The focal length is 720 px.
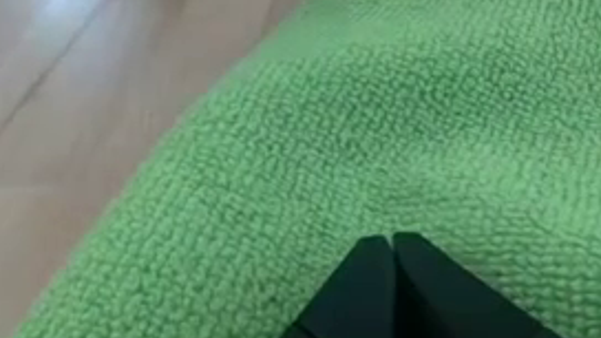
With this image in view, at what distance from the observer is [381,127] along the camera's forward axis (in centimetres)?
13.8

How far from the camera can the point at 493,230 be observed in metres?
0.11

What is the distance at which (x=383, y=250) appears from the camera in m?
0.10

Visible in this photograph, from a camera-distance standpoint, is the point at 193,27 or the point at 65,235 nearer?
the point at 65,235

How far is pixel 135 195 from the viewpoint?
124 millimetres

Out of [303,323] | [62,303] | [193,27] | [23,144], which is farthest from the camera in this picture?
[193,27]

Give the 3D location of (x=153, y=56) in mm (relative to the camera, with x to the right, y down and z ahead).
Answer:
(-37, -28, 180)

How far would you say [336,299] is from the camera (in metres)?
0.08

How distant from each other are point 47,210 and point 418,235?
73 millimetres

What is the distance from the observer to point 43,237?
0.436 feet

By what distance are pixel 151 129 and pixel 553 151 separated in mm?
83

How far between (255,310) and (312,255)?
0.55 inches

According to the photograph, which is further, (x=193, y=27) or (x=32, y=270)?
(x=193, y=27)

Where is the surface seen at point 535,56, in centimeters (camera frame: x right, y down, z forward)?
(4.8, -2.3, 14.4)

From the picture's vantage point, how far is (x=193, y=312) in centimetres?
10.8

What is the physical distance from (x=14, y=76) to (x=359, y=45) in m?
0.09

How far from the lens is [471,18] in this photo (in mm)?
156

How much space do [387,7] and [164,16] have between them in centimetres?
6.5

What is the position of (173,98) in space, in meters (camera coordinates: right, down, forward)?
(-0.029, -0.016, 0.166)

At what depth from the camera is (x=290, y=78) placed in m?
0.15

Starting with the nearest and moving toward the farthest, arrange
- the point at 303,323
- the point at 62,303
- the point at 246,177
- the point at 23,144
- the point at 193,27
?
1. the point at 303,323
2. the point at 62,303
3. the point at 246,177
4. the point at 23,144
5. the point at 193,27

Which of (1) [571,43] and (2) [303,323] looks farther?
(1) [571,43]
